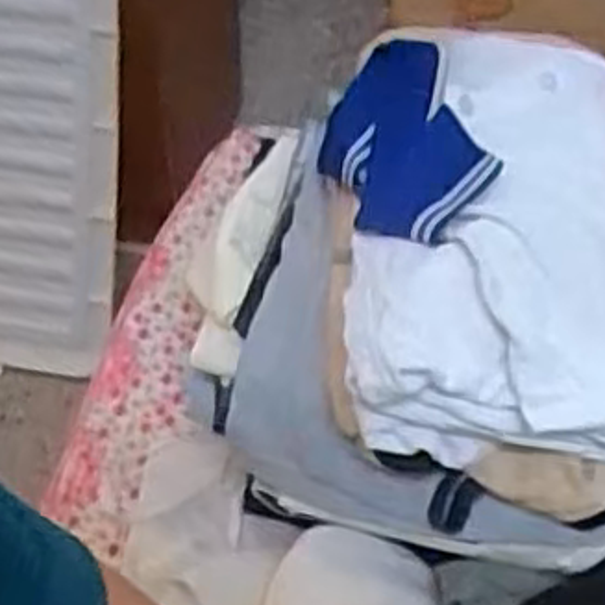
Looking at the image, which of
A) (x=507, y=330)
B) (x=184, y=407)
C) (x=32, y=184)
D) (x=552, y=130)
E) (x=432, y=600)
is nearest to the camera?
(x=507, y=330)

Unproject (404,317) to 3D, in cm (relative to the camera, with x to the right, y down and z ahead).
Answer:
(5.2, 0.7, 59.7)

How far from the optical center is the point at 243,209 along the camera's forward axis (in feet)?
2.623

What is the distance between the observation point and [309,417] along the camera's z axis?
681 mm

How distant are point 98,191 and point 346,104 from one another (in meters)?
0.867

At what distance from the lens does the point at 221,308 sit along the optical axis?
784 mm

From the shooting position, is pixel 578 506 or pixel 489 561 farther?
pixel 489 561

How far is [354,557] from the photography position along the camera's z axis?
0.741 m

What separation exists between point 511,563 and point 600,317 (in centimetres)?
16.2

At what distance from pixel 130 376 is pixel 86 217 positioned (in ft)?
2.186

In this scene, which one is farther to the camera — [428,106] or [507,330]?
[428,106]

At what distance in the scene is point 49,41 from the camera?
141.7cm

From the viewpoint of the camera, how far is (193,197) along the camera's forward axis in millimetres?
1007

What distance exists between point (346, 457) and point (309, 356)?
62mm

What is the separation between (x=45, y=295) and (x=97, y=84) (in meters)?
0.310

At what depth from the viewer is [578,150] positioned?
25.25 inches

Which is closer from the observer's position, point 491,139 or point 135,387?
point 491,139

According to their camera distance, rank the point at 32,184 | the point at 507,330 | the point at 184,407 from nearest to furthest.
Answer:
the point at 507,330 < the point at 184,407 < the point at 32,184

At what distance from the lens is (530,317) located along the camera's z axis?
58.7 centimetres

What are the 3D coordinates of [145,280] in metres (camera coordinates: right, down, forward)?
(-0.131, -0.019, 0.954)

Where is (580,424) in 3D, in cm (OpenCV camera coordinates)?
(13.9, 6.1, 59.2)

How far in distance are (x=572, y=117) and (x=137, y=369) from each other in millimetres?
414

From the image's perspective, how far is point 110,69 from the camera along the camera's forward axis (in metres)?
1.455
